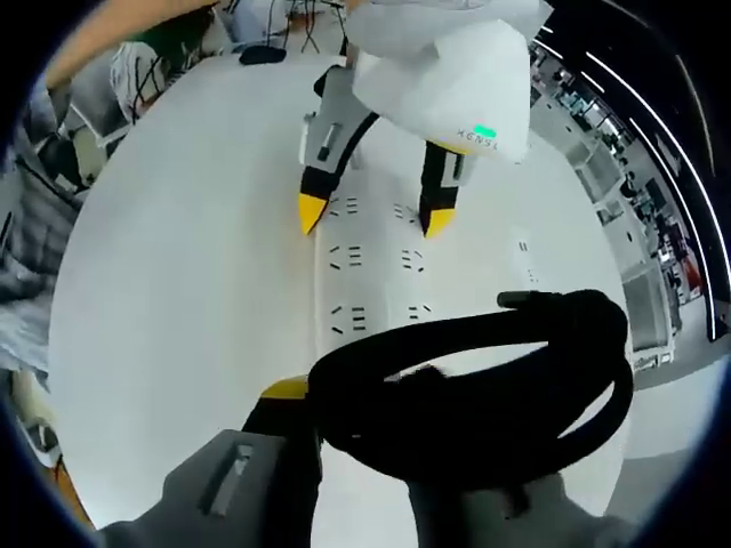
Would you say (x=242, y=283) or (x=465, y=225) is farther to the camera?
(x=465, y=225)

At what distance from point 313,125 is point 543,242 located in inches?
14.13

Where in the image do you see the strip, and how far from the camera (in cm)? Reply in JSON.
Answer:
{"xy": [377, 285], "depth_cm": 17.2}

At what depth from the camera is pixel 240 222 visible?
19.4cm

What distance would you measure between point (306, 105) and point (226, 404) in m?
0.365

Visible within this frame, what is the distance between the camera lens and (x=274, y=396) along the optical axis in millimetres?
88

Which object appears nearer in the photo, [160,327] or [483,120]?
[483,120]

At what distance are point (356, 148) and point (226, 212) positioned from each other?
0.529 feet

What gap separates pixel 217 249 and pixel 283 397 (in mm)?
149

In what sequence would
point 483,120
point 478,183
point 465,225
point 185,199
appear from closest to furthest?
point 483,120 → point 185,199 → point 465,225 → point 478,183

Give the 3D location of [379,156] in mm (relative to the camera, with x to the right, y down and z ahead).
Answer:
(19, -137, 263)

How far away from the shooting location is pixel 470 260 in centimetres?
24.0

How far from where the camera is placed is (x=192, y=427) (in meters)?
0.123

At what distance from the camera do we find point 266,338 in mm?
167

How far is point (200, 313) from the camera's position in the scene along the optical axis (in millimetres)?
159

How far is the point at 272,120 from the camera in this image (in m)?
0.252

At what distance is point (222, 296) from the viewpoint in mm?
169

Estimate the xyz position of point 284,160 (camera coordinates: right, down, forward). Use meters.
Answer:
(-0.085, -0.121, 0.231)
